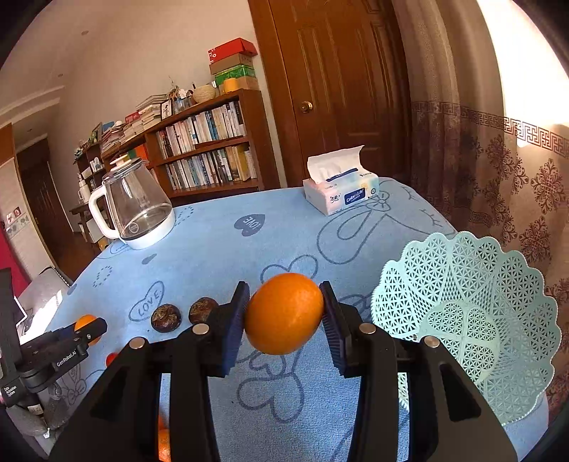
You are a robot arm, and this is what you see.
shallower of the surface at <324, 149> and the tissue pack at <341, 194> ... the tissue pack at <341, 194>
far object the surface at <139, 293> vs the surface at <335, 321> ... the surface at <139, 293>
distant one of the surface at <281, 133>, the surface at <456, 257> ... the surface at <281, 133>
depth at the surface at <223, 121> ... 111.3cm
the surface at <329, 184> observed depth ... 38.1cm
